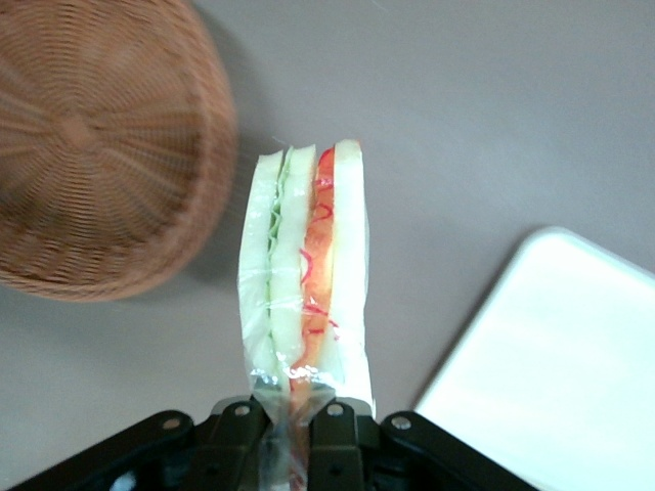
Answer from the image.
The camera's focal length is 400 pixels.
1. Distance of the basket at [97, 143] from the lens (centimeters)? Reply in plain English.
The depth is 35.2 cm.
2. Farther one, the sandwich at [304, 297] or the spot at pixel [492, 342]? Reply in plain English.
the spot at pixel [492, 342]
3. what depth is the tray at [553, 368] at
Use centimeters. Reply in plain English.
The camera is 41.9 cm from the tray at [553, 368].
